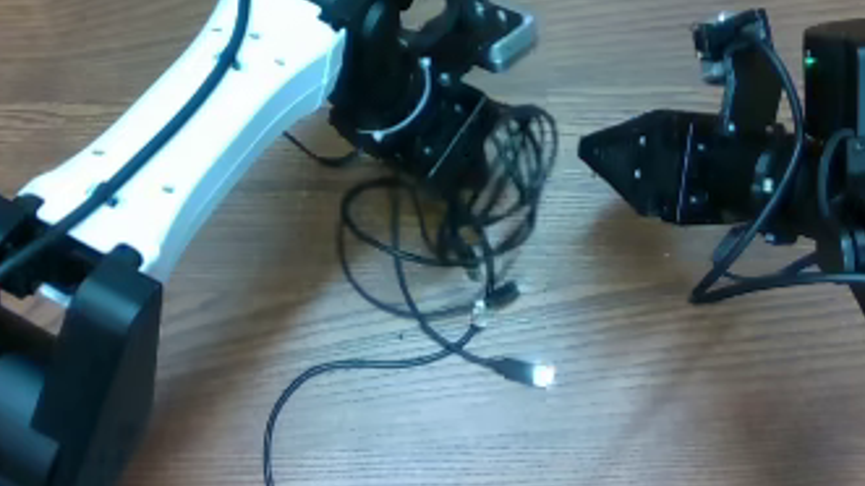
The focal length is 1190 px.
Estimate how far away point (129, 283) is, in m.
0.45
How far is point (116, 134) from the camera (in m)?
0.50
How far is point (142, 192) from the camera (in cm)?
48.4
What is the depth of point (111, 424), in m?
0.47
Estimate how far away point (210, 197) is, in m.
0.53
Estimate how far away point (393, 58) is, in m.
0.69
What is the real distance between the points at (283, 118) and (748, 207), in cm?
29.5
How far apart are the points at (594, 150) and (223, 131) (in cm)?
34.1
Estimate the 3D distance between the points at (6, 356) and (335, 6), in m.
0.22
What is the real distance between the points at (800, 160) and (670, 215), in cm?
8.0
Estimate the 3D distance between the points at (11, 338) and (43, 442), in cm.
4.8
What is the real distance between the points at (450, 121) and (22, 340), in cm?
31.2
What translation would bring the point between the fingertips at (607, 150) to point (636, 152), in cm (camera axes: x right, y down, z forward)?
2.1, 0.2, 0.5
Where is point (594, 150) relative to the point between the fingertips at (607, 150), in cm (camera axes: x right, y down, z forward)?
-1.3, 0.0, -2.2
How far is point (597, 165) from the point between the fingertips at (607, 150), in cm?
2.9
